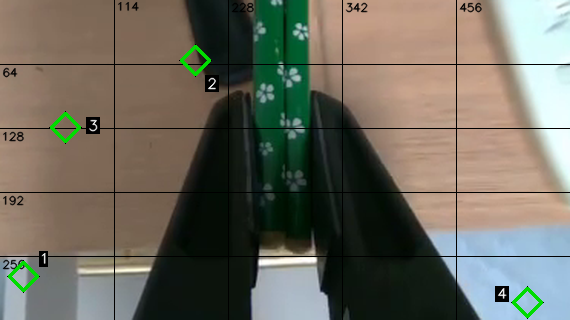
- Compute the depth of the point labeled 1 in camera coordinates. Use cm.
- Approximately 39.8 cm
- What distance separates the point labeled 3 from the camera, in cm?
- Approximately 17.3 cm
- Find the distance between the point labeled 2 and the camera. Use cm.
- Approximately 18.3 cm
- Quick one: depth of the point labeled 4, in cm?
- Approximately 96.6 cm
